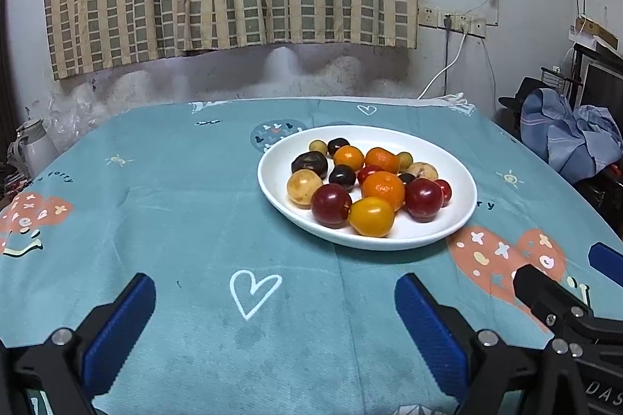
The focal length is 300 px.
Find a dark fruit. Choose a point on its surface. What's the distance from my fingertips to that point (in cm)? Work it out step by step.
Where the fingertips would meet: pixel (273, 267), depth: about 13.1 cm
Dark fruit: pixel (331, 203), depth: about 26.7 cm
Forward = object depth - fingertip depth = 26.7 - 13.1 = 13.6 cm
Right of the fingertips: about 5.3 cm
Down from the fingertips: about -2.3 cm
Distance = sqrt(forward^2 + right^2 + down^2) = sqrt(13.6^2 + 5.3^2 + (-2.3)^2) = 14.8 cm
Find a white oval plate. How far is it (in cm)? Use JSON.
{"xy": [358, 135], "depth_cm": 42.3}
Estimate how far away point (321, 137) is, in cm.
41.6
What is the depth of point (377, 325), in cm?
19.3
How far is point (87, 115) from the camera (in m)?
1.095
